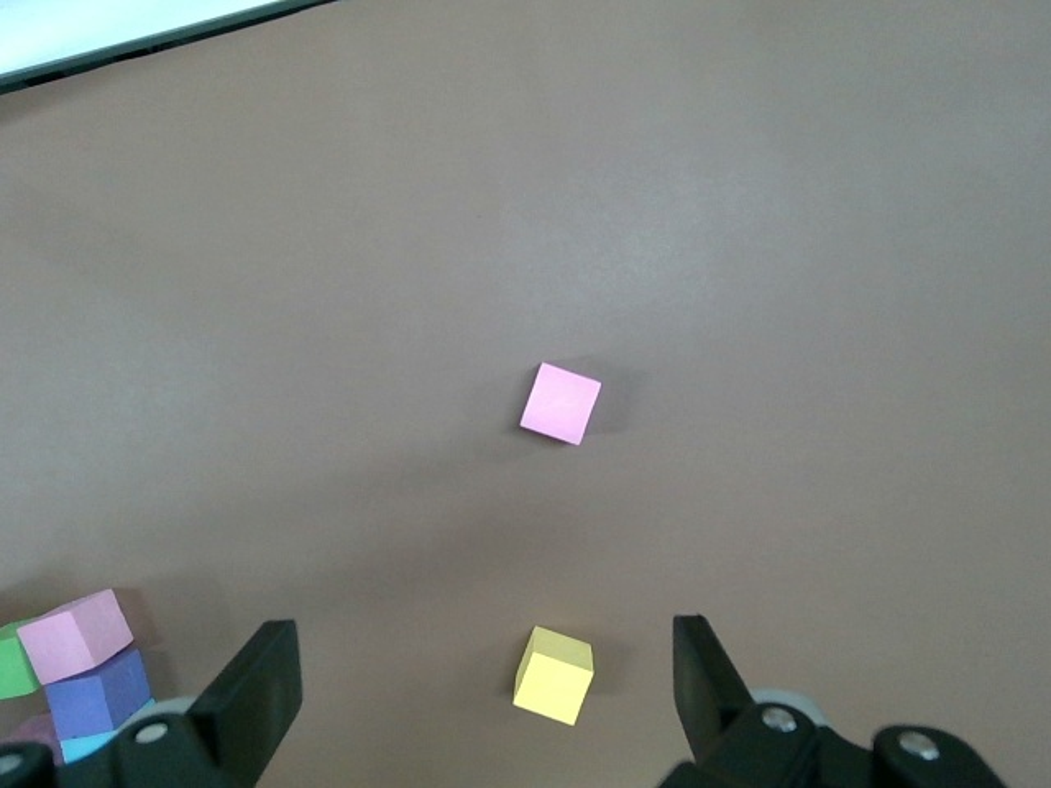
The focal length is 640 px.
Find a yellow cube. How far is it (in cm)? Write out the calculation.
Position in the image: (555, 668)
Endpoints: (541, 713), (568, 637)
Span in pixels = √((568 − 541)² + (713 − 637)²) = 81 px
Actual span ≈ 7.7 cm
Distance from the camera = focal length × actual span ÷ span in pixels = 640 × 7.7 ÷ 81 = 60.8 cm
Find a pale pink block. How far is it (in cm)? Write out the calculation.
Position in the image: (564, 394)
Endpoints: (550, 435), (571, 373)
Span in pixels = √((571 − 550)² + (435 − 373)²) = 65 px
Actual span ≈ 6.1 cm
Distance from the camera = focal length × actual span ÷ span in pixels = 640 × 6.1 ÷ 65 = 60.1 cm
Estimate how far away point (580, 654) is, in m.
0.643
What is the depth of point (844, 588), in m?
0.659
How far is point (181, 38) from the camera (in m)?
0.626
